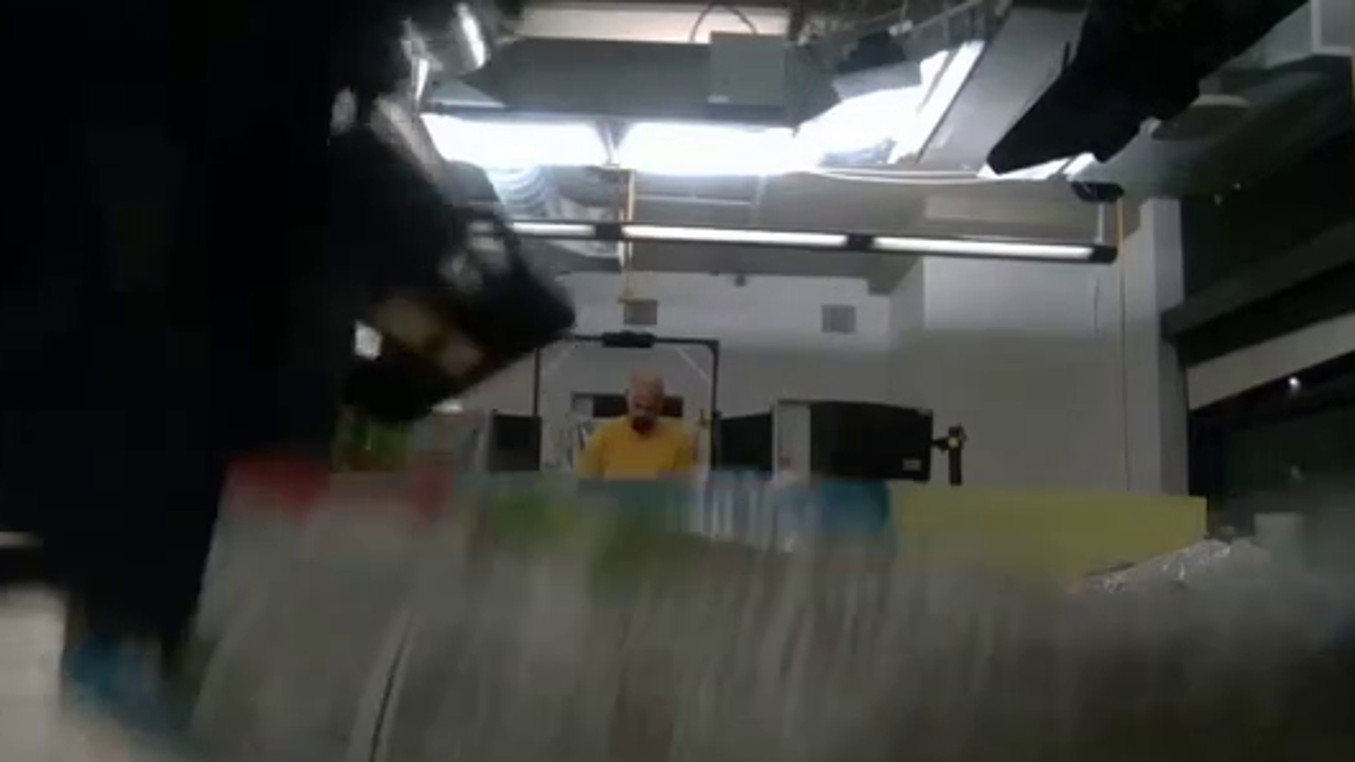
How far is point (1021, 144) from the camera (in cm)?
42.3
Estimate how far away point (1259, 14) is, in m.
0.33
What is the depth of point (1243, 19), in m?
0.33
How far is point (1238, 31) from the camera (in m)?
0.33
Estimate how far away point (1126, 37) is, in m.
0.39
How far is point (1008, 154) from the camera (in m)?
0.43
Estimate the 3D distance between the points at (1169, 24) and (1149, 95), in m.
0.03
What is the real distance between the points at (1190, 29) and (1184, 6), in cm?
4.2
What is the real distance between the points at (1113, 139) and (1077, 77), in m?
0.04
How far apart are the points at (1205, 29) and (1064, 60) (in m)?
0.07
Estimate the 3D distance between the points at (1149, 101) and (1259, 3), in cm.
6.9
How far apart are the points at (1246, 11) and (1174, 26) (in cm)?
5.6
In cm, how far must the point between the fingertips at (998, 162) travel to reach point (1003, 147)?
1.0
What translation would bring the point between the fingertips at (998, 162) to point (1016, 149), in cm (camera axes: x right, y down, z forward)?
0.5, -0.3, -1.1
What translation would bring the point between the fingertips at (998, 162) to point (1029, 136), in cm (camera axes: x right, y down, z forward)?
1.0, -0.8, -1.4
